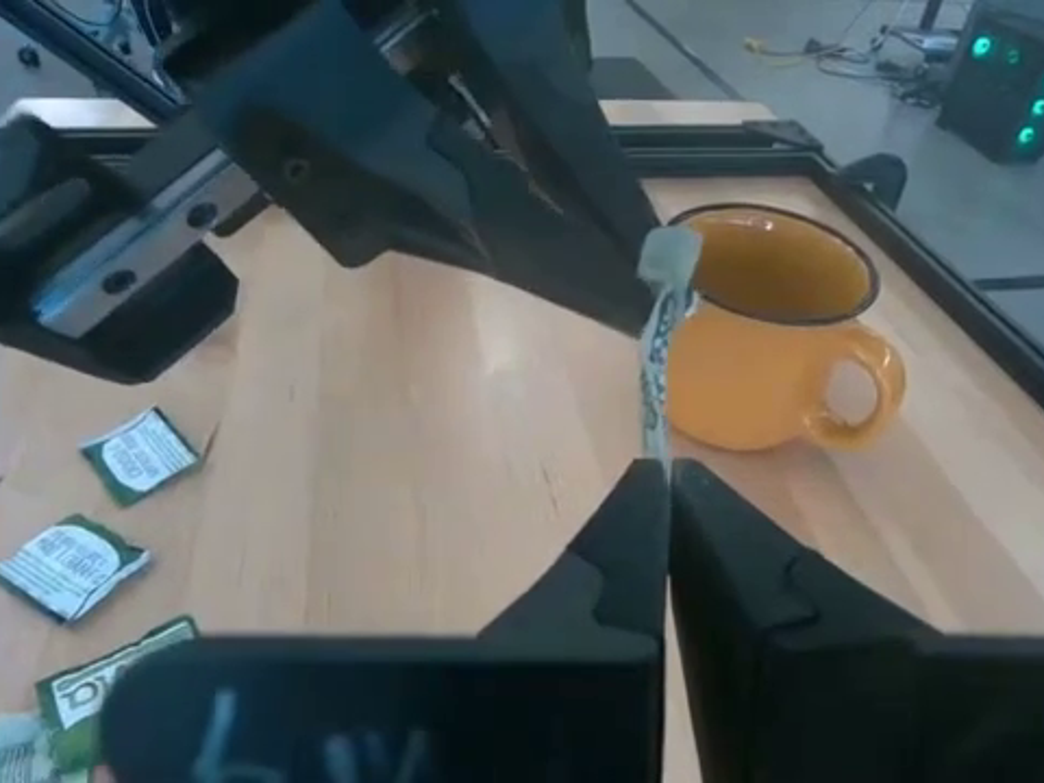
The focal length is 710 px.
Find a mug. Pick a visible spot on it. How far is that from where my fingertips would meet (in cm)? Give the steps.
Where the fingertips would meet: at (664, 511), depth ≈ 10.9 cm
Mug: at (768, 329), depth ≈ 31.9 cm
Forward = object depth − fingertip depth = 31.9 − 10.9 = 21.0 cm
Right of the fingertips ≈ 6.8 cm
Down from the fingertips ≈ -4.6 cm
Total distance = √(forward² + right² + down²) = √(21.0² + 6.8² + (-4.6)²) = 22.5 cm
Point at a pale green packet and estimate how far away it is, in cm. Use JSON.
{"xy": [142, 455], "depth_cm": 33.9}
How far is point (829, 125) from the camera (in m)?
3.470
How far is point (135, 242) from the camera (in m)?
0.139
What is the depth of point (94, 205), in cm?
13.6
